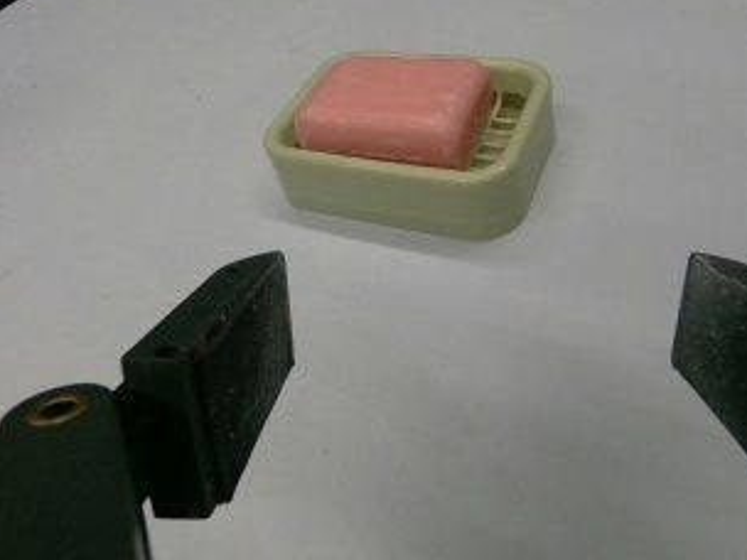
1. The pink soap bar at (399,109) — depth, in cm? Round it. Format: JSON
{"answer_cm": 22}
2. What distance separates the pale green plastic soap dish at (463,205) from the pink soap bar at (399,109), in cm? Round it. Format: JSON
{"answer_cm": 5}
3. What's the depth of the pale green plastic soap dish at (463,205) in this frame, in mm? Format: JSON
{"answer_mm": 214}
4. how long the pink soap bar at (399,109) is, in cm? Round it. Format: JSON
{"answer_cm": 8}
